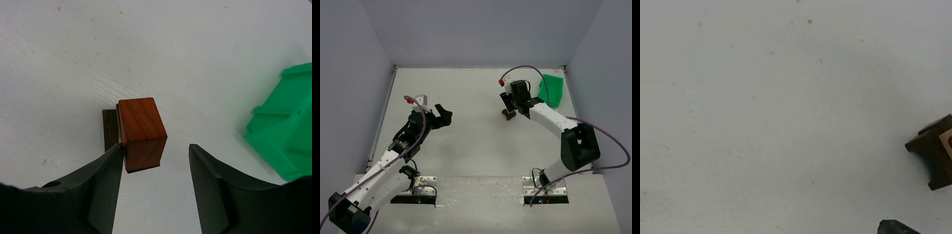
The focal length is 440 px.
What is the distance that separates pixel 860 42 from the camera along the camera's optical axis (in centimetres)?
53.9

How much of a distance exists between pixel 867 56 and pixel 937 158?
14.5 cm

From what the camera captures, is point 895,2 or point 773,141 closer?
point 773,141

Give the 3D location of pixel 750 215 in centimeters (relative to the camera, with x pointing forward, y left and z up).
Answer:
(37.1, 4.0, -8.5)

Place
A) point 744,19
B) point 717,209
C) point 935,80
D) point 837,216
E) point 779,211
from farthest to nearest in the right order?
1. point 935,80
2. point 744,19
3. point 837,216
4. point 779,211
5. point 717,209

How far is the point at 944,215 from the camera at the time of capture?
49.0 cm

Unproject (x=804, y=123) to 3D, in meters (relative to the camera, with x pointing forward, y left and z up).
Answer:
(0.443, -0.008, -0.008)

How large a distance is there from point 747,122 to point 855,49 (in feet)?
0.60

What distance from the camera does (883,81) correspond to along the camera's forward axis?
52.9cm

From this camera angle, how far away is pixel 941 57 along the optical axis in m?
0.61

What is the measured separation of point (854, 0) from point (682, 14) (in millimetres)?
232

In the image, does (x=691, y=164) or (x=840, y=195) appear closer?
(x=691, y=164)

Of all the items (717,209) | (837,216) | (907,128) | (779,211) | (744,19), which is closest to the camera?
(717,209)

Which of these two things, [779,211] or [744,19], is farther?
[744,19]

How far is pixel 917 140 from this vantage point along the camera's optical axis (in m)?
0.49

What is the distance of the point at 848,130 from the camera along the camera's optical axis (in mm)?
468

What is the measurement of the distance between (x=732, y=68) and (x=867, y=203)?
189 millimetres

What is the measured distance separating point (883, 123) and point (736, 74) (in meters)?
0.18

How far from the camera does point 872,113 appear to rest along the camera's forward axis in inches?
19.55

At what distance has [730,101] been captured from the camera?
1.350ft

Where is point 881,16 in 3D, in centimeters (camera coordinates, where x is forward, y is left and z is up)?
(57.9, -10.6, 12.5)

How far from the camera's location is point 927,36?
0.61m

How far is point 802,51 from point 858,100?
8.1 cm
